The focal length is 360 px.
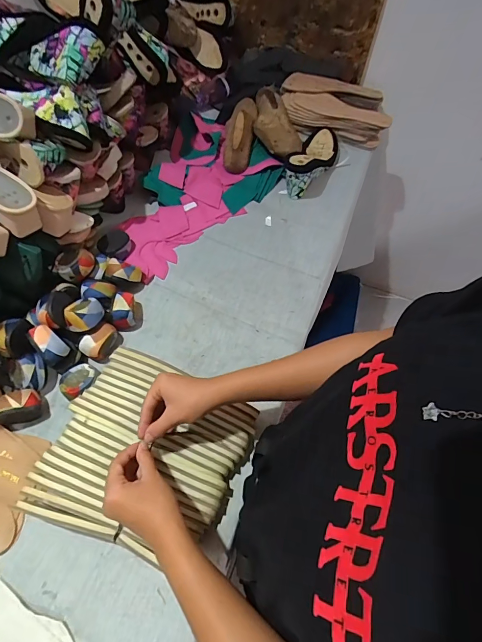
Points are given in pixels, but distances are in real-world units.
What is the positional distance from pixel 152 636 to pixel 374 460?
1.396ft

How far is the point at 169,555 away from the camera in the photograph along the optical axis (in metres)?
0.357

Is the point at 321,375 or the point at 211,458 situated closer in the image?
the point at 321,375

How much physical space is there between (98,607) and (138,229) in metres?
0.630

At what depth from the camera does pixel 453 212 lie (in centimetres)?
120.8

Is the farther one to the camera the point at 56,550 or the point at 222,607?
the point at 56,550

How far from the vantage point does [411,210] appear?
1209mm

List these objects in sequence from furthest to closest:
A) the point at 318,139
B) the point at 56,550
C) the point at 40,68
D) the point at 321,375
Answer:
1. the point at 318,139
2. the point at 40,68
3. the point at 56,550
4. the point at 321,375

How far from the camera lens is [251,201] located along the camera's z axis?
0.786 meters

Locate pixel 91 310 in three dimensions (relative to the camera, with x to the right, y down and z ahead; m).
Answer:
(-0.238, -0.016, 0.582)

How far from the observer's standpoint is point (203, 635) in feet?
1.042

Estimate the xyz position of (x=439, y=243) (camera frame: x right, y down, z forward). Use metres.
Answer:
(0.715, -0.280, 1.315)

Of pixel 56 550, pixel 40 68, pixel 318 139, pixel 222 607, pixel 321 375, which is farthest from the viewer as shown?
pixel 318 139

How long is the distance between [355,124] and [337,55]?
6.53 inches

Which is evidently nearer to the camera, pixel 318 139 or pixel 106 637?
pixel 106 637

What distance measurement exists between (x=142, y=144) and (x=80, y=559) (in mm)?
734

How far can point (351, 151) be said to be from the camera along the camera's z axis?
0.838 metres

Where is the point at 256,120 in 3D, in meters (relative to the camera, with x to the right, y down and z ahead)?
(0.036, -0.462, 0.839)

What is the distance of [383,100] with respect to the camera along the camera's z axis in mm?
855

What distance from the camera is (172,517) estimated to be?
38.0 cm

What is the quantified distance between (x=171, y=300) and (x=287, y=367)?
325 millimetres

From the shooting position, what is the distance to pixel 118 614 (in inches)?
17.82

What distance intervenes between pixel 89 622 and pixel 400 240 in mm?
1332
